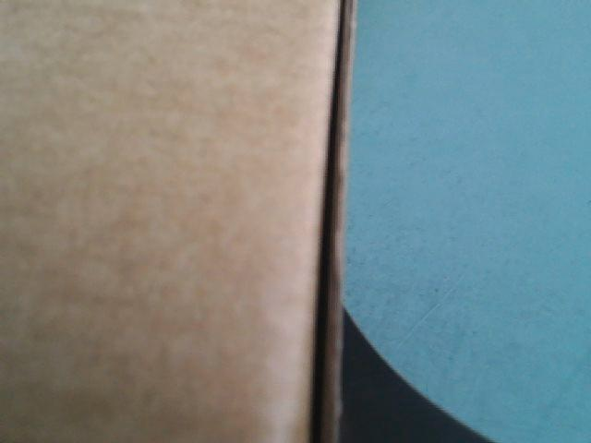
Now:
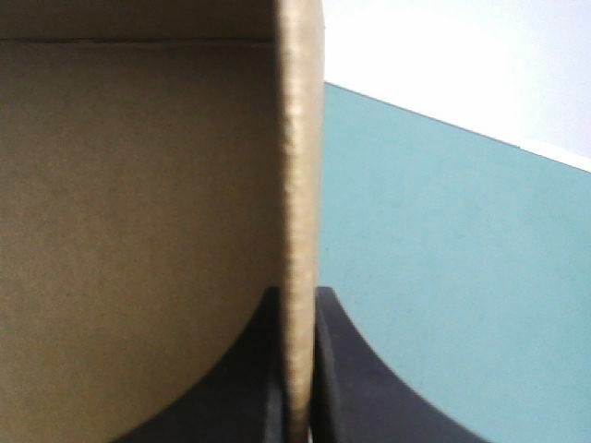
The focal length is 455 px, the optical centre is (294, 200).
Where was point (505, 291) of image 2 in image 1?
out of view
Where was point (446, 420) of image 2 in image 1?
on the gripper
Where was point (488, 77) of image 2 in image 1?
out of view
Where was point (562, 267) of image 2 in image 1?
out of view
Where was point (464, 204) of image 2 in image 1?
out of view
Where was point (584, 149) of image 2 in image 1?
out of view
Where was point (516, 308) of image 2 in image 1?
out of view
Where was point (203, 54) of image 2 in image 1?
out of view
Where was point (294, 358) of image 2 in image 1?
moved
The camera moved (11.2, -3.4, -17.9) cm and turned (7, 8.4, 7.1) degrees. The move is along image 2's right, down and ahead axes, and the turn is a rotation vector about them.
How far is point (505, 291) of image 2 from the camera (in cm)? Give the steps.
Match in image 1: out of view, so can't triangulate
Depth ≈ 50.8 cm
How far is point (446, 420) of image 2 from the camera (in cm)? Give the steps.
Match in image 1: it moves with the camera, so can't triangulate
Depth ≈ 6.6 cm
